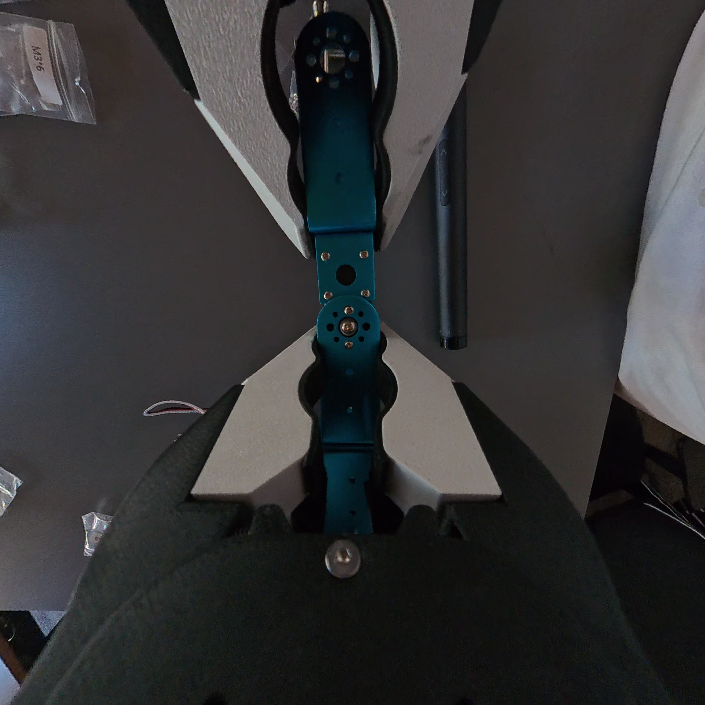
**Question:** Can you measure the long link seen at 339,159 to the grey table seen at 152,267 in centimetres? Just the number.
**Answer:** 15.0

**Question:** Can you measure the spot at pixel 20,381 to the round pivot seen at 346,328 in centimetres? Just the number.
**Answer:** 26.4

**Question:** Can you measure the spot at pixel 474,14 to the spot at pixel 51,347 in centimetres? Just the number.
**Answer:** 28.8

**Question:** Can you measure the spot at pixel 52,285 to the spot at pixel 517,142 in centimetres? Just the number.
**Answer:** 29.6

**Question:** Can you measure the spot at pixel 198,409 to the spot at pixel 454,643 in centimetres? Just the number.
**Answer:** 21.8

